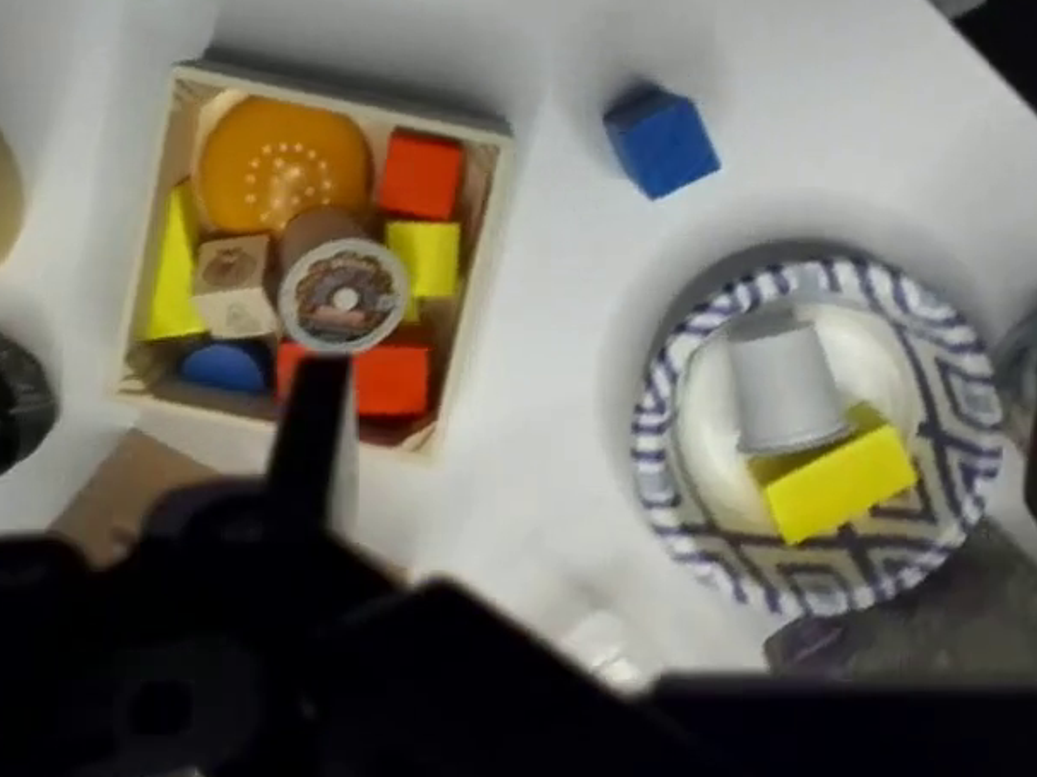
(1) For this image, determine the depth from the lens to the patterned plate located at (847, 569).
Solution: Its depth is about 52.9 cm.
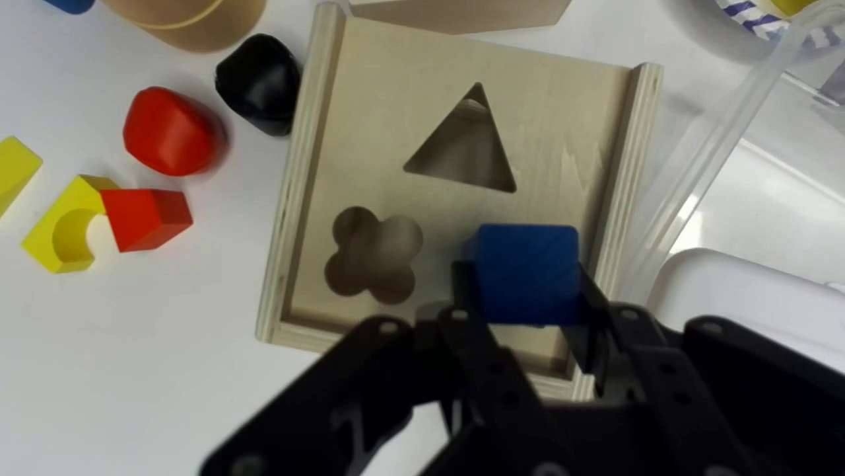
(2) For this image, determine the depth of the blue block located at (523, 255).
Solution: Its depth is about 14.2 cm.
